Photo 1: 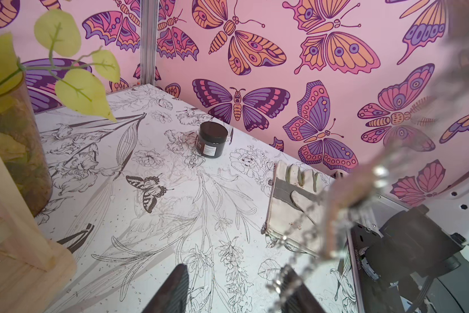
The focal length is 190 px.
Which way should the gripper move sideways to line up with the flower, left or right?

Left

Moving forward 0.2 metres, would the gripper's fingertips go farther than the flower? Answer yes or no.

No

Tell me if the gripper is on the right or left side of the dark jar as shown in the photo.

Right

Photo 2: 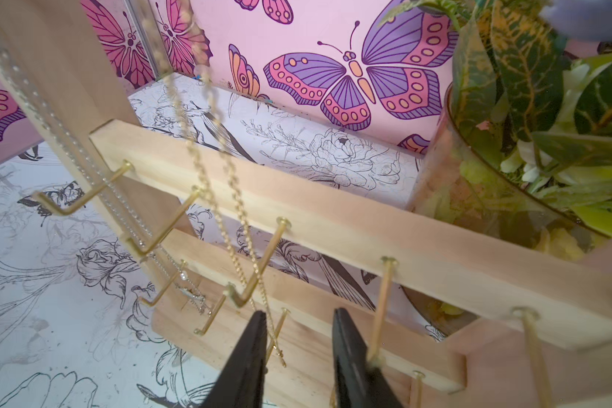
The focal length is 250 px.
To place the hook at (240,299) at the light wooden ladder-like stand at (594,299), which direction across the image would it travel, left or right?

Right

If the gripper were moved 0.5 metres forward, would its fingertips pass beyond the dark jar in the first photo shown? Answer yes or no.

Yes

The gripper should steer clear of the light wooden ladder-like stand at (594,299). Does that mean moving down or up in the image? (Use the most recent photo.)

Down

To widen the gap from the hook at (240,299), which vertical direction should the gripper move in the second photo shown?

Down

